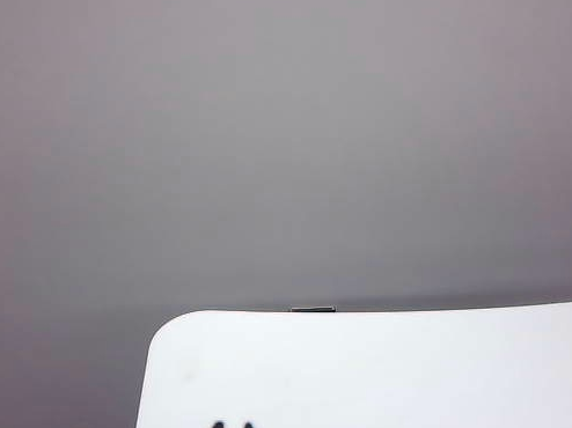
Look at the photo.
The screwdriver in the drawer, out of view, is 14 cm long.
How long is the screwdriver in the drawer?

The screwdriver in the drawer is 14 cm long.

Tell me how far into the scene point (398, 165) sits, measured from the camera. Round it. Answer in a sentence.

Point (398, 165) lies at roughly 83 centimeters from the camera.

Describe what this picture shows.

A white object with a rounded corner fills the lower part of the picture, with two dark marks at the bottom edge and a small dark piece at its top edge, against a plain grey background.

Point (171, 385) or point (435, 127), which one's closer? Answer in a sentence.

Of point (171, 385) and point (435, 127), the one nearer the lens is point (171, 385).

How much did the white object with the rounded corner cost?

Can't tell from the photo.

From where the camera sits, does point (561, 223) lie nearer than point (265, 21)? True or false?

False

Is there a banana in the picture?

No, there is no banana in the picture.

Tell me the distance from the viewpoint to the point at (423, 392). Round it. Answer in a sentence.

The distance from the camera to the point at (423, 392) is 43 centimeters.

